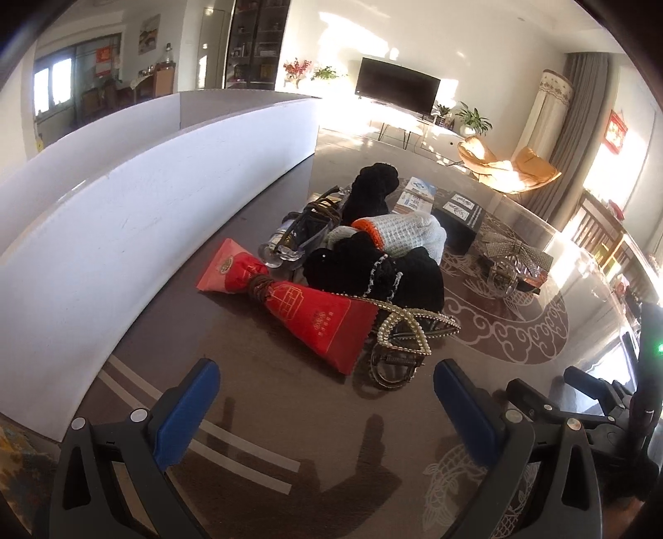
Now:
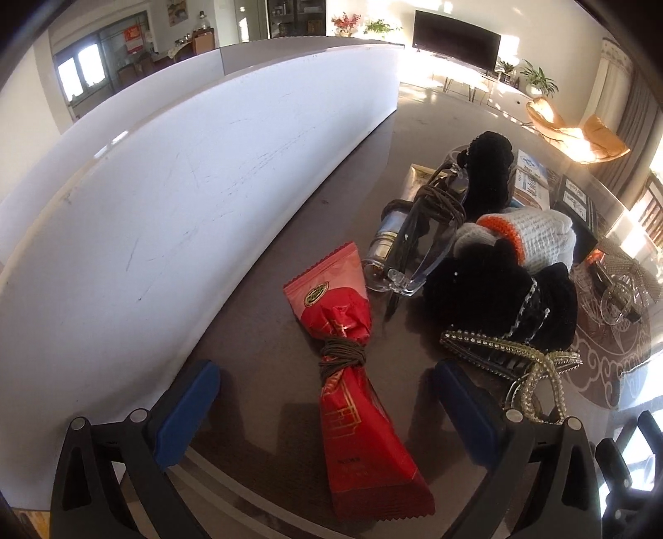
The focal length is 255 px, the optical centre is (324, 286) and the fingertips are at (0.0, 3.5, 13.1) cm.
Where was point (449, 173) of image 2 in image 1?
[339, 196]
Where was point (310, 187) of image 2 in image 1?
[233, 209]
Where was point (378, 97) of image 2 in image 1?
[296, 143]
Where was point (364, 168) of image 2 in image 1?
[283, 197]
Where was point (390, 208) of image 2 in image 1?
[288, 217]
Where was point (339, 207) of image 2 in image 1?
[257, 223]
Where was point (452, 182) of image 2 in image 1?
[338, 201]
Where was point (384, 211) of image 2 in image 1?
[284, 219]
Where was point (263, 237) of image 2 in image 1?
[193, 242]
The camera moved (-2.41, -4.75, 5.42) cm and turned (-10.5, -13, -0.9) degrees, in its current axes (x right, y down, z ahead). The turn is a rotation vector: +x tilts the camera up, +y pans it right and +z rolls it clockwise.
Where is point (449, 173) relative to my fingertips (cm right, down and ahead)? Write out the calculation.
Match in image 1: (339, 196)
Lens distortion: too large to triangulate
Depth by eye ≈ 15.5 cm
Right of the camera ≈ 9.0 cm
Down from the camera ≈ -8.2 cm
Offset = (right, down, depth) − fingertips = (9.0, -8.2, 15.5) − (0.0, 3.5, 13.1) = (9.0, -11.7, 2.4) cm
Would the fingertips close on that exact spot? no
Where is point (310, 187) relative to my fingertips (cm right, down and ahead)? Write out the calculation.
Match in image 1: (233, 209)
Lens distortion: too large to triangulate
Depth by eye ≈ 16.5 cm
Right of the camera ≈ -1.0 cm
Down from the camera ≈ -6.8 cm
Offset = (right, down, depth) − fingertips = (-1.0, -6.8, 16.5) − (0.0, 3.5, 13.1) = (-1.0, -10.3, 3.4) cm
Would the fingertips close on that exact spot? no
